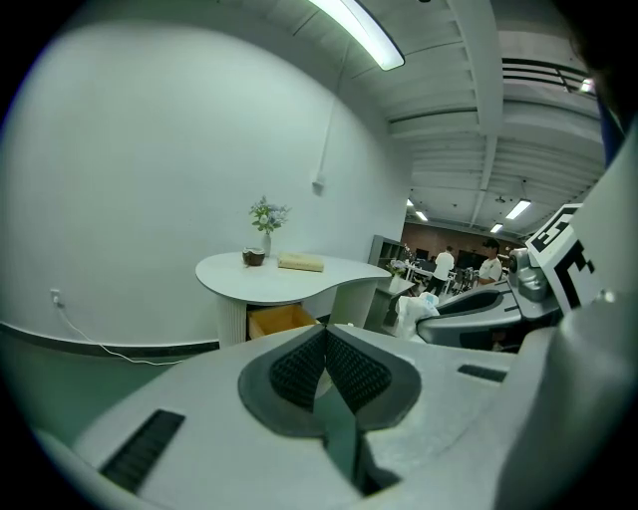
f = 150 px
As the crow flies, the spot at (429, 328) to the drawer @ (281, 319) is 60.5 centimeters.
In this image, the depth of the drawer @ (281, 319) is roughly 61.1 centimeters.
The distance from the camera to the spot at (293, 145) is 89.1 centimeters.
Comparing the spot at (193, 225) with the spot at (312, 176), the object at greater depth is the spot at (312, 176).
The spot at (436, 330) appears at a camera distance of 11.0 centimeters.
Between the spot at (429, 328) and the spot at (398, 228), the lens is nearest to the spot at (429, 328).
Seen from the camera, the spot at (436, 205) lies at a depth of 379.9 centimeters.
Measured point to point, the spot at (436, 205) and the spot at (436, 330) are 522.7 centimeters apart.
